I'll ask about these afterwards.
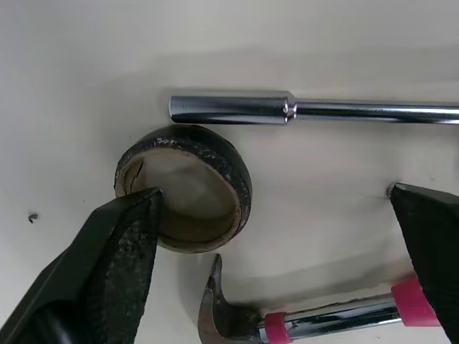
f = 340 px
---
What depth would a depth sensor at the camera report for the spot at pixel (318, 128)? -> Maybe 9.1 centimetres.
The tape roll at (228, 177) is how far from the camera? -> Looks like 8.6 centimetres.
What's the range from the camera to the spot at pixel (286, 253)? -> That's 11.5 centimetres.
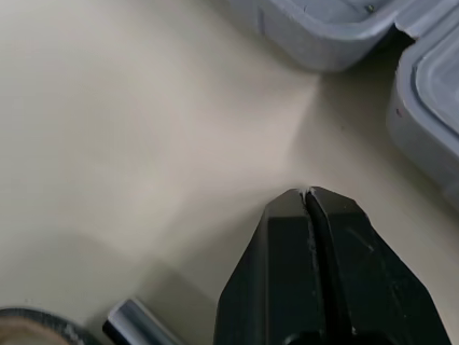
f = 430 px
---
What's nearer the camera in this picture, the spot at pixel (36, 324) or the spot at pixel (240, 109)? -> It's the spot at pixel (36, 324).
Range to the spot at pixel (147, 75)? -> Roughly 11.3 centimetres.
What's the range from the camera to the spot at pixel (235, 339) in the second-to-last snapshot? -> The spot at pixel (235, 339) in the second-to-last snapshot sits about 12.0 centimetres away.
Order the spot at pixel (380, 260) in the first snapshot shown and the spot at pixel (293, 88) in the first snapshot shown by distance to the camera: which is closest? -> The spot at pixel (293, 88) in the first snapshot shown is nearer.
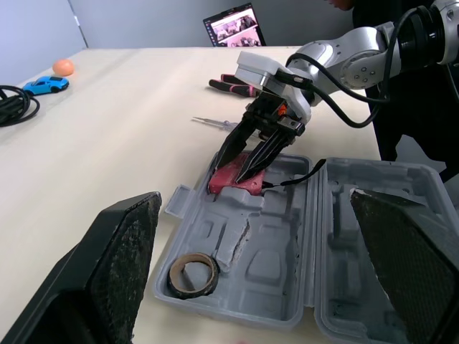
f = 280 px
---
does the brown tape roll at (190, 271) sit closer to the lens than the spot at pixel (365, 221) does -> no
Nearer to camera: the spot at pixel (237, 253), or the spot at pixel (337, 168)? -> The spot at pixel (237, 253) is nearer the lens.
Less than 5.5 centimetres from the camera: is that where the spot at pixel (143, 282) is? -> no
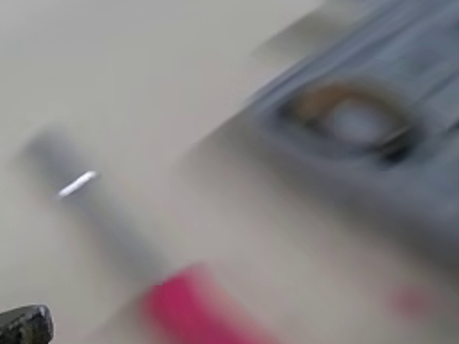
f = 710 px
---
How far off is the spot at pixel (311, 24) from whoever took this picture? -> The depth is 31.1 centimetres.
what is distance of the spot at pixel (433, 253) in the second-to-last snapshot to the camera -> Around 6.2 centimetres.
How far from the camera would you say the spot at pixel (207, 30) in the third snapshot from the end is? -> Estimated at 11.6 centimetres.
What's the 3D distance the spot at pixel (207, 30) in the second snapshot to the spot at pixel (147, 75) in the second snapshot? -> Looks like 2.1 centimetres.
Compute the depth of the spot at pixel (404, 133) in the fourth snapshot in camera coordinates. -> 24.0 centimetres.
